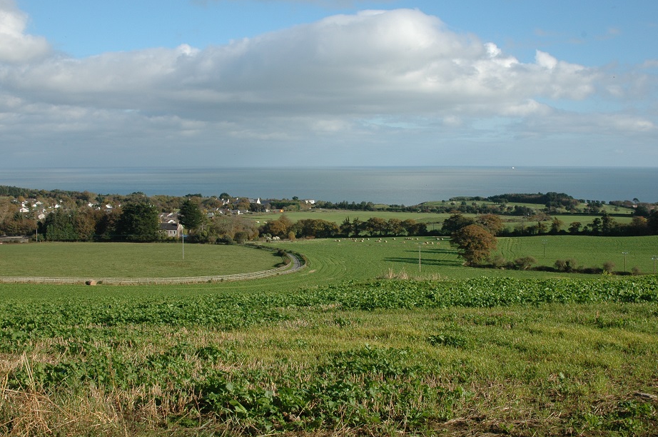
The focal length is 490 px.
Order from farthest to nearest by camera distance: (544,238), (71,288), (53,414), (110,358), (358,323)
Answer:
(544,238), (71,288), (358,323), (110,358), (53,414)

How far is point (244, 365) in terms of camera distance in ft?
22.0

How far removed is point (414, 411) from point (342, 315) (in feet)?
25.0

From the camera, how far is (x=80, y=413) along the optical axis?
447 centimetres

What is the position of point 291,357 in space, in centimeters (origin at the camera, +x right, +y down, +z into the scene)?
(-57, 211, 743)

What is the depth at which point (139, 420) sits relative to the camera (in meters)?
4.78

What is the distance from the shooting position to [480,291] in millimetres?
16064

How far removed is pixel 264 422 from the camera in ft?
15.1

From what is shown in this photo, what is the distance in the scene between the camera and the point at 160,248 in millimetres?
70905

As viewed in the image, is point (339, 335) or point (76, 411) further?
point (339, 335)

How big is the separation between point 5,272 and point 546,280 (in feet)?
159

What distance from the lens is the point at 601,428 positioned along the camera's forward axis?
471 centimetres

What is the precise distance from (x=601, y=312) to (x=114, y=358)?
34.5ft

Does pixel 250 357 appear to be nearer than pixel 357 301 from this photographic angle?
Yes

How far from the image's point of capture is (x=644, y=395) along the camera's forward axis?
5.53 metres

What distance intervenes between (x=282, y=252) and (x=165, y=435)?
197ft

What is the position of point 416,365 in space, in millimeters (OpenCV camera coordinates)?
(1156, 1953, 6495)

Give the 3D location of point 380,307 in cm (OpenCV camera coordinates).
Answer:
(154, 266, 1465)

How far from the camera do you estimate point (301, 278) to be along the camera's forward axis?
152ft

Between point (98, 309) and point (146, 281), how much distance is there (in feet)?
89.4

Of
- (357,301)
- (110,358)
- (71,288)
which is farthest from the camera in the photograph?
(71,288)

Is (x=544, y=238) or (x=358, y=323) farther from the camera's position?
(x=544, y=238)

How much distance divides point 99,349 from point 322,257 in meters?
54.4
